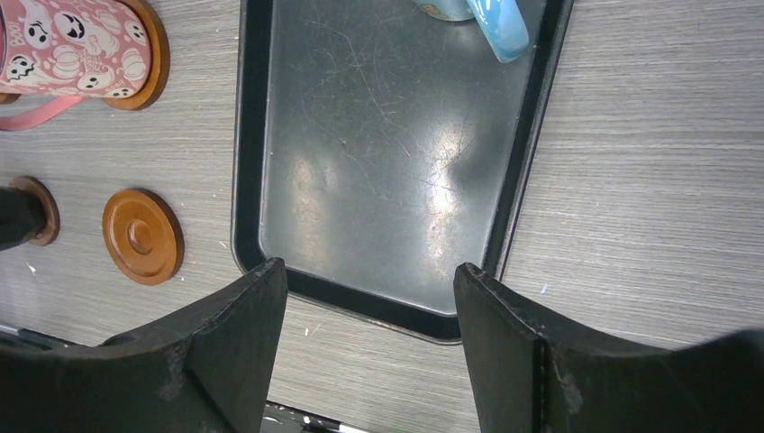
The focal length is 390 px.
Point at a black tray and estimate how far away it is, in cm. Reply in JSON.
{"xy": [388, 122], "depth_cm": 31.3}
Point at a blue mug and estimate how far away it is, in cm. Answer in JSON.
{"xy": [504, 24], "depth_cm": 18.5}
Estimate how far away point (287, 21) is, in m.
0.32
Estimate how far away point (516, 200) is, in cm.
27.2
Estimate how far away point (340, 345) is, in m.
0.38
